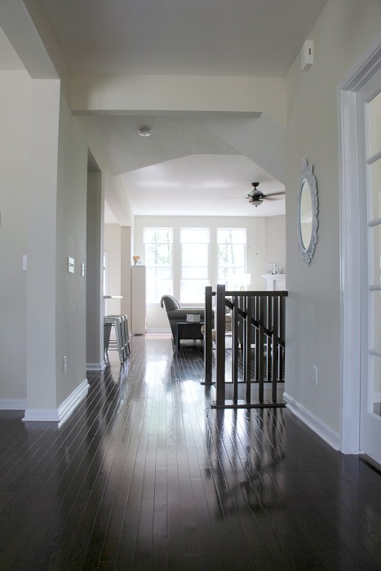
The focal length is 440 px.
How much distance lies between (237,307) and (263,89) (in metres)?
1.90

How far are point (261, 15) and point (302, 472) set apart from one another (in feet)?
9.38

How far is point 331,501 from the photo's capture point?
2002 millimetres

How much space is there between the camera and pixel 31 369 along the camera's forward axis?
3.30m

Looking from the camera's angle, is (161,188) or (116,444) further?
(161,188)

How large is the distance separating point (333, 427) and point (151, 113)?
2.86m

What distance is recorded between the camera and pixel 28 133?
3.61m

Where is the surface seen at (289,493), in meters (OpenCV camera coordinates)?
(0.47, 0.98, 2.09)

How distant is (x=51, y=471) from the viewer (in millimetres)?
2354

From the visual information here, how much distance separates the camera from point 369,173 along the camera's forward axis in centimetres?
250

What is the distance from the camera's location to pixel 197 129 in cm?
523

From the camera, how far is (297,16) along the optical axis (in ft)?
9.77

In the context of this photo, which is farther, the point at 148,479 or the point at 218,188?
the point at 218,188

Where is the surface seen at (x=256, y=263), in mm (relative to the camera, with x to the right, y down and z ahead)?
(1747, -571, 11727)

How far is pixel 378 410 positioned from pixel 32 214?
2.65 metres

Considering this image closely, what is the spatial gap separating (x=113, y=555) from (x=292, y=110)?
3.34 meters

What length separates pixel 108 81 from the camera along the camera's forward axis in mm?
3756

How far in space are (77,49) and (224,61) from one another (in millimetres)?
1141

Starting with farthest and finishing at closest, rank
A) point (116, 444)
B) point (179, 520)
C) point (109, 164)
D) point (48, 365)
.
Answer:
point (109, 164) > point (48, 365) > point (116, 444) > point (179, 520)

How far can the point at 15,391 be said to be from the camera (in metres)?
3.61

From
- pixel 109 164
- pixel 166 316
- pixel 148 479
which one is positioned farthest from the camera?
pixel 166 316

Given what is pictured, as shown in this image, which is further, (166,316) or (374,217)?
(166,316)

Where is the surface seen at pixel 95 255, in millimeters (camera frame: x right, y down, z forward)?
(-1150, -362, 5391)
